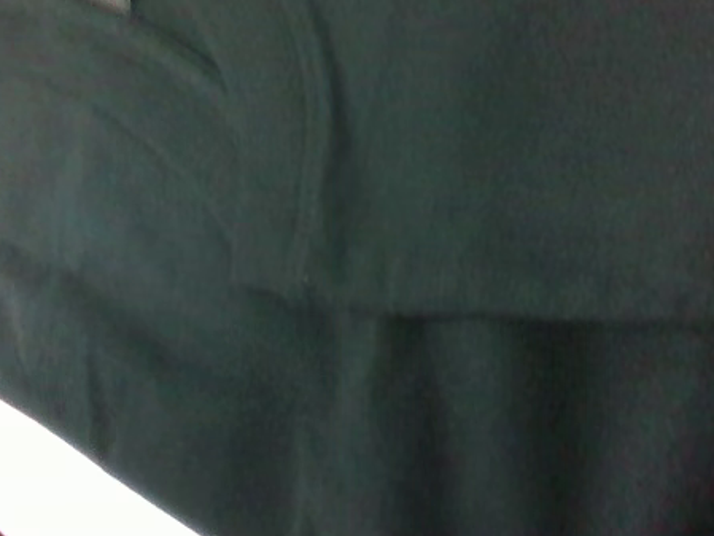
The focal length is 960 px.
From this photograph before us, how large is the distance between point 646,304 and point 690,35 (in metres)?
0.057

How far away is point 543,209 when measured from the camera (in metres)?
0.222

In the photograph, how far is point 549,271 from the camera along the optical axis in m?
0.219

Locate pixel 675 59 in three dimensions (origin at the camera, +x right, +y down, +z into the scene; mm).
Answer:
(68, -44, 210)

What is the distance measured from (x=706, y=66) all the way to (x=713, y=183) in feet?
0.082

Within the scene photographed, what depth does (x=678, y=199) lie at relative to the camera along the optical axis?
20.8cm

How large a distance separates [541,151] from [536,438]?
0.067 metres

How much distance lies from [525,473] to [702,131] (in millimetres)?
85

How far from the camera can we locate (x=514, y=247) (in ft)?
0.736

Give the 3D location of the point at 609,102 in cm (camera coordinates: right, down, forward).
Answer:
(5.6, -3.6, 21.7)

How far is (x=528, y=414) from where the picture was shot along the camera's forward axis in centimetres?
22.8

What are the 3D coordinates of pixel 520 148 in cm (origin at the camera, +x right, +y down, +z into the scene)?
(3.8, -2.8, 22.7)

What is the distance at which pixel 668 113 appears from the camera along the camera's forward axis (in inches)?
8.29

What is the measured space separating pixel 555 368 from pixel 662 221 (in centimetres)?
4.2

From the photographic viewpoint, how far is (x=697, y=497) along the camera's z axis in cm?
20.4

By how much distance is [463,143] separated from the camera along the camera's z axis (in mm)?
233

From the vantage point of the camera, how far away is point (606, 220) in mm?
215
